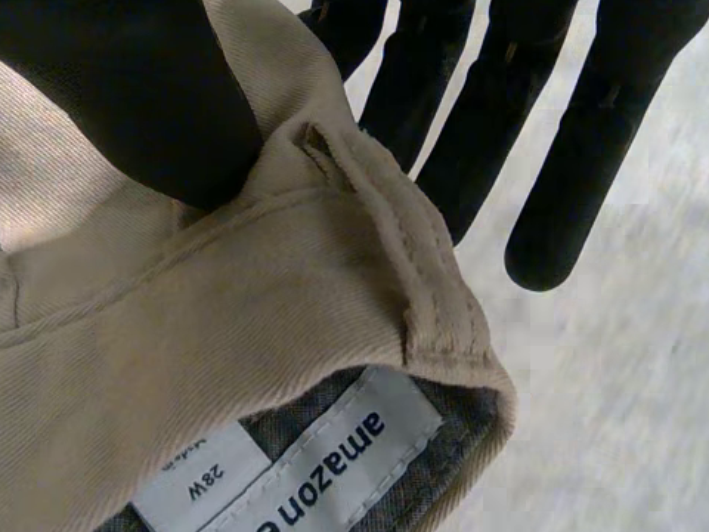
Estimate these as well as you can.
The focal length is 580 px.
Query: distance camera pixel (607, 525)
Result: 53 cm
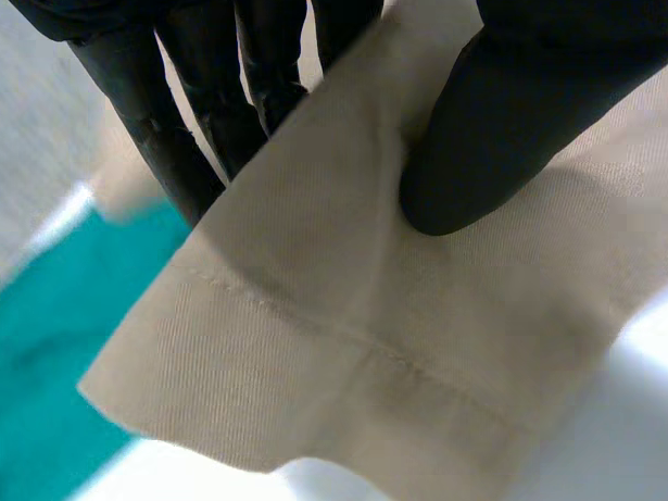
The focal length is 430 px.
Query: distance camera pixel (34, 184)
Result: 58 cm
